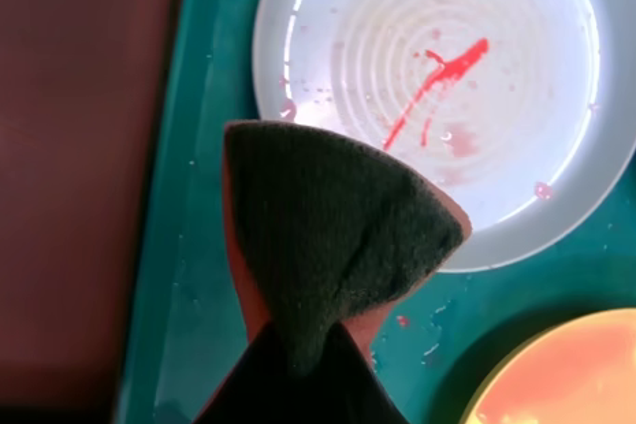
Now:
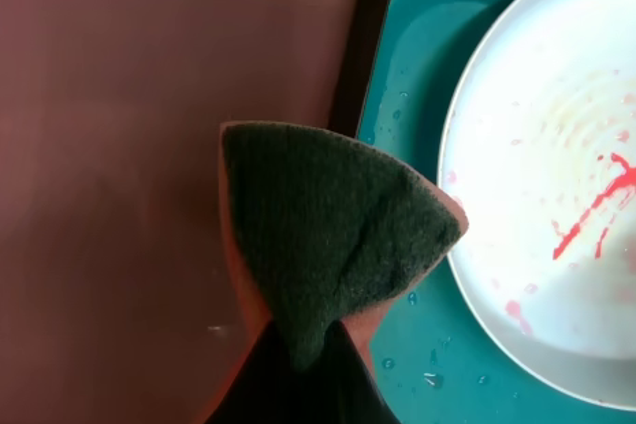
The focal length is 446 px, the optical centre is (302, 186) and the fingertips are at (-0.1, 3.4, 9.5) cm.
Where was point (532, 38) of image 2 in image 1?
out of view
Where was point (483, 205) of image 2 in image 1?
[315, 106]
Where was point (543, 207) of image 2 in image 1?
[369, 104]
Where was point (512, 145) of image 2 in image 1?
[334, 48]
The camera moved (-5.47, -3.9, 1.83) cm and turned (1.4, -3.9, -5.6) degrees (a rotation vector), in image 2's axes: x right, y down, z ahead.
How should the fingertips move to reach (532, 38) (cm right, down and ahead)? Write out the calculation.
In image 1: out of view, so can't triangulate
Depth ~ 18.2 cm
Right of the camera = (x - centre x) * depth / focal length = (532 - 302) * 18.2 / 446 = 9.4 cm
Down from the camera = (y - centre y) * depth / focal length = (38 - 186) * 18.2 / 446 = -6.0 cm
Offset = (right, down, depth) - fingertips = (9.4, -6.0, 18.2) - (-0.1, 3.4, 9.5) = (9.5, -9.4, 8.7) cm
Between the fingers? no
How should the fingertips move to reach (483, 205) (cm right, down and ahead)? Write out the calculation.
In image 1: (315, 106)
Lens distortion: small
With the camera's turn undone = (315, 106) rotated by (-1.4, 3.9, 5.6) degrees = (353, 120)
Parallax in x = 353 - 483 = -130 px
Pixels from centre = 353 - 302 = 51 px
Depth = (focal length * move right - pixels from centre * move ahead) / parallax = (446 * (-5.47) - 51 * 1.83) / (-130) = (-2439.62 - 93.33) / (-130) = -2532.95 / (-130) = 19.5 cm
Right of the camera = (x - centre x) * depth / focal length = (483 - 302) * 19.5 / 446 = 7.9 cm
Down from the camera = (y - centre y) * depth / focal length = (205 - 186) * 19.5 / 446 = 0.8 cm
Offset = (right, down, depth) - fingertips = (7.9, 0.8, 19.5) - (-0.1, 3.4, 9.5) = (8.0, -2.6, 10.0) cm
Between the fingers? no
